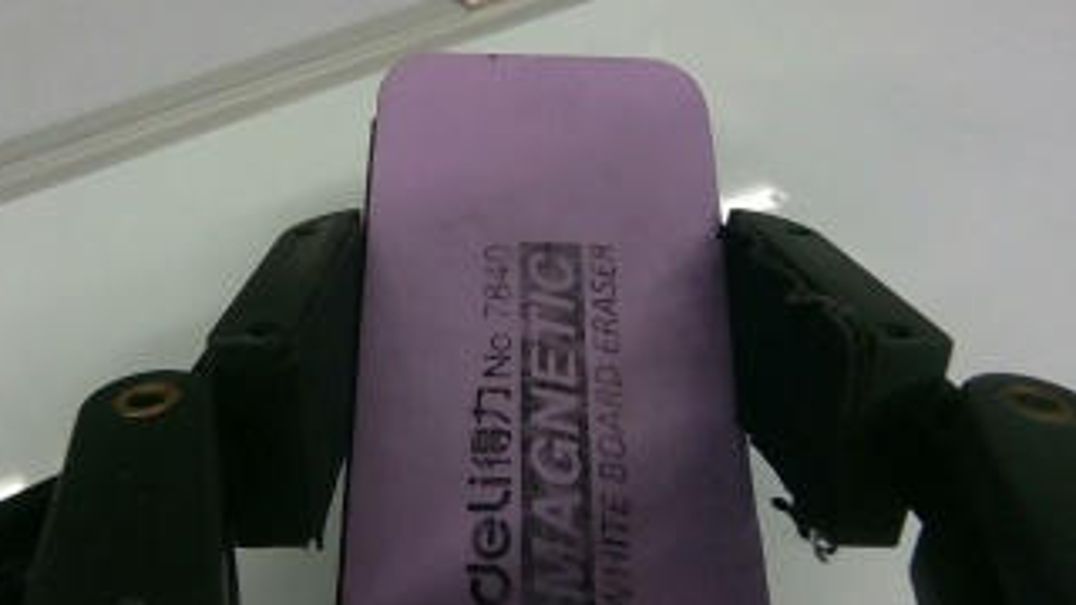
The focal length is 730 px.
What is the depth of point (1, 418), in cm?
15.1
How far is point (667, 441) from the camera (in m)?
0.081
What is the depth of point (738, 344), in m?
0.086
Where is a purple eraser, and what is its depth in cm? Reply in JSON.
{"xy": [549, 515], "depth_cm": 7.7}
